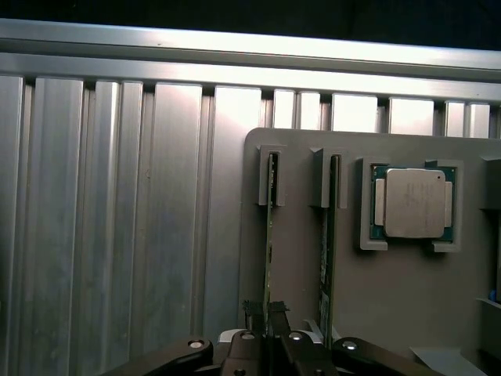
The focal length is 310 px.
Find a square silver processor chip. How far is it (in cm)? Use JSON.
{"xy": [415, 197], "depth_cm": 19.3}
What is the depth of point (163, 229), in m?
0.204
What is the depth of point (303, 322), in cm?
20.2
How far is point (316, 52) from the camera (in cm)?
21.0
